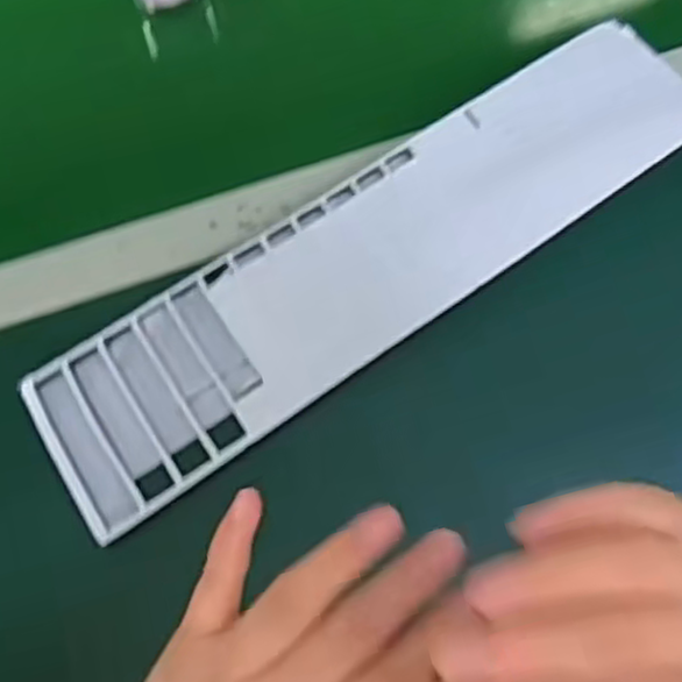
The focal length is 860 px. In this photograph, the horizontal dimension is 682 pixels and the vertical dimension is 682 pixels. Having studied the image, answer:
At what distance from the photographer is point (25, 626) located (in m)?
0.650

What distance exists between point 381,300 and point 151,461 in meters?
0.162

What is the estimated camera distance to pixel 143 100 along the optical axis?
2.561 ft

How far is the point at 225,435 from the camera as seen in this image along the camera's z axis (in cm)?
50.1

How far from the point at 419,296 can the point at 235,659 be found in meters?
0.271

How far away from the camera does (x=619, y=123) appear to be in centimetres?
56.1

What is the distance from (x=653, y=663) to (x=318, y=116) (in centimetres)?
69.3

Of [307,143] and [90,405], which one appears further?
[307,143]

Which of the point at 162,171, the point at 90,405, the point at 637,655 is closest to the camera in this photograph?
the point at 637,655

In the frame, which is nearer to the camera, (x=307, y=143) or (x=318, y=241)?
(x=318, y=241)

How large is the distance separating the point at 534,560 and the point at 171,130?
0.638m

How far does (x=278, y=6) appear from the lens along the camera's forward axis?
821 mm

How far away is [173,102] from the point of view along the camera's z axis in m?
0.793

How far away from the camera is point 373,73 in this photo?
2.908ft

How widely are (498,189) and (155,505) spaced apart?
284 millimetres

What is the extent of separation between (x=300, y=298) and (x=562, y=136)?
0.205 metres

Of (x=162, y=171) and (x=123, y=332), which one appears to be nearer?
(x=123, y=332)

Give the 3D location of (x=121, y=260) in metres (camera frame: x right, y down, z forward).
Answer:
(-0.140, -0.053, 0.553)

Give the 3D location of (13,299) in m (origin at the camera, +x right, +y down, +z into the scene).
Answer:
(-0.205, -0.027, 0.545)

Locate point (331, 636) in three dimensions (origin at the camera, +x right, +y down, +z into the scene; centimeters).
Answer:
(-0.3, 10.1, 30.8)

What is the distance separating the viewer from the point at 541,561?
0.849ft

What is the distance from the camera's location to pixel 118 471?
1.626 ft

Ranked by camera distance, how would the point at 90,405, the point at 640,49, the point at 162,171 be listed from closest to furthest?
the point at 90,405 < the point at 640,49 < the point at 162,171
